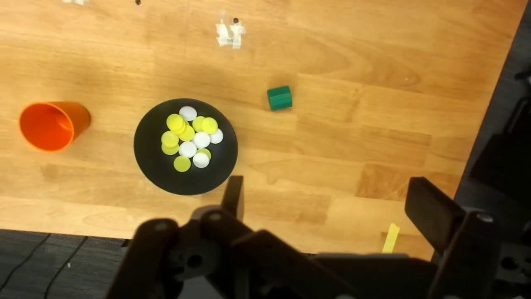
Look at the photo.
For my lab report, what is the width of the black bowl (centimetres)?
17.1
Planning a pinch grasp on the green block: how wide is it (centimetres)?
4.1
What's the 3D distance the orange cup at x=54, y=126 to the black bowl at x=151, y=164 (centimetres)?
17.2
